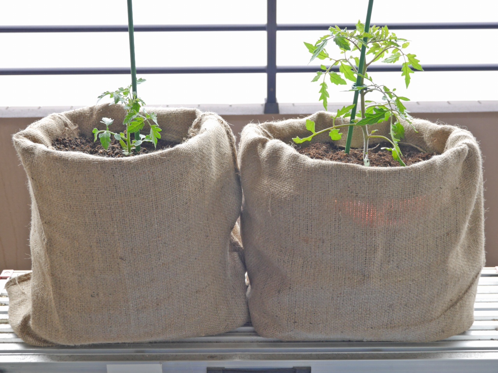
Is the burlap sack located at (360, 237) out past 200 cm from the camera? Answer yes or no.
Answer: no
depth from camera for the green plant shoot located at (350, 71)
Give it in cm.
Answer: Somewhere near 102.0 cm.
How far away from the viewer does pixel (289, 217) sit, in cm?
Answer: It's 98.5 cm away.
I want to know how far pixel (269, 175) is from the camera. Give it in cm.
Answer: The depth is 100.9 cm.
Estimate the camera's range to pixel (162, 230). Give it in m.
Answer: Pixel (162, 230) sits about 0.970 m away.
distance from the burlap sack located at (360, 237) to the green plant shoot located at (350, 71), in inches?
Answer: roughly 9.8 in
